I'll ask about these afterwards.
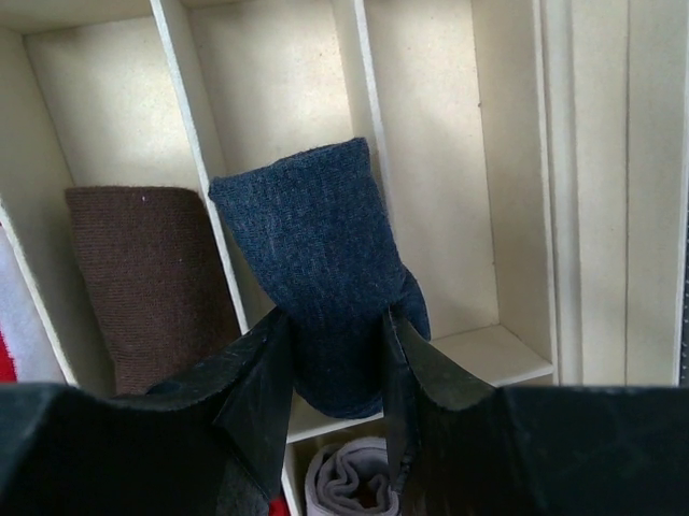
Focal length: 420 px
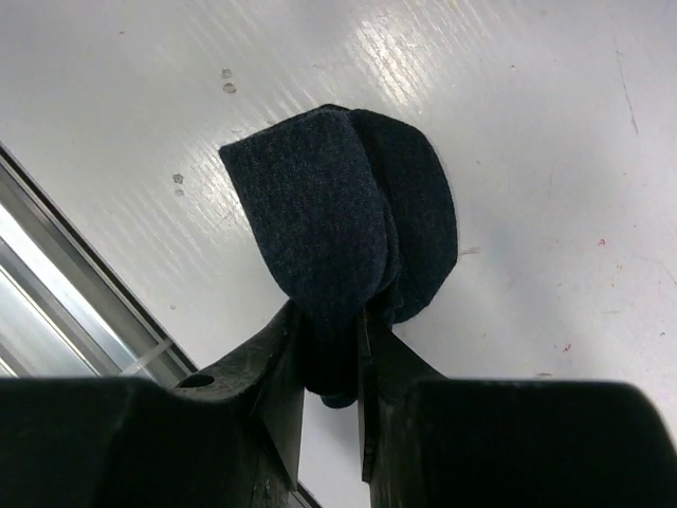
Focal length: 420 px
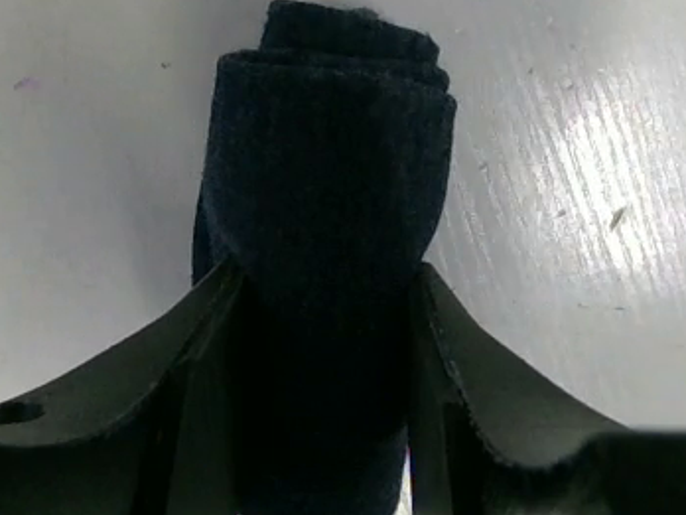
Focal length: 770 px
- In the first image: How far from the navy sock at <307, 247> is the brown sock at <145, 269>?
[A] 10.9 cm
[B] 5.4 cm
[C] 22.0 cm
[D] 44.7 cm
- [B] 5.4 cm
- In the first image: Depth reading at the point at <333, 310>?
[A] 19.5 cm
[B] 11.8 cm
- [B] 11.8 cm
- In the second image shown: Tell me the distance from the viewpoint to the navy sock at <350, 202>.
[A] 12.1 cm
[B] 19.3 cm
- [A] 12.1 cm
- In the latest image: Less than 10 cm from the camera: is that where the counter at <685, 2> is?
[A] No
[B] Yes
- [A] No
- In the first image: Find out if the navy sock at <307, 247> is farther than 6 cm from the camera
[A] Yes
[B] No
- [A] Yes
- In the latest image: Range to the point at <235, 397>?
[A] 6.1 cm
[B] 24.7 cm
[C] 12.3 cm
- [C] 12.3 cm
